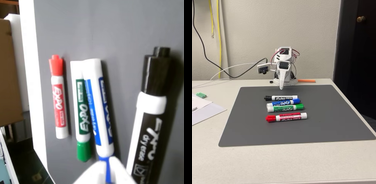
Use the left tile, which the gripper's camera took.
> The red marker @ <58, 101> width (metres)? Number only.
0.017
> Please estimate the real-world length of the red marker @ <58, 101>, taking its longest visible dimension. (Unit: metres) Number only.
0.125
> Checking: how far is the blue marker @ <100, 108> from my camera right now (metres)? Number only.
0.134
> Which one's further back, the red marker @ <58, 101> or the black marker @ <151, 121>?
red marker
